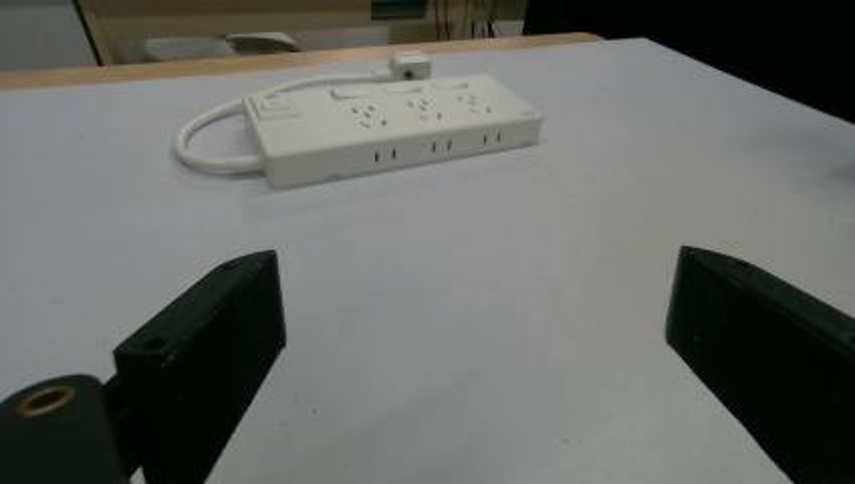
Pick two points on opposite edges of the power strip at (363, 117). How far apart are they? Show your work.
Real size ≈ 25.9 cm
Edges: (175, 151), (510, 91)
Size in pixels = √((510 − 175)² + (151 − 91)²) = 340 px
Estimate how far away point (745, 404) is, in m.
0.076
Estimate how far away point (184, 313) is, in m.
0.070
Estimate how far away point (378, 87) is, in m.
0.346
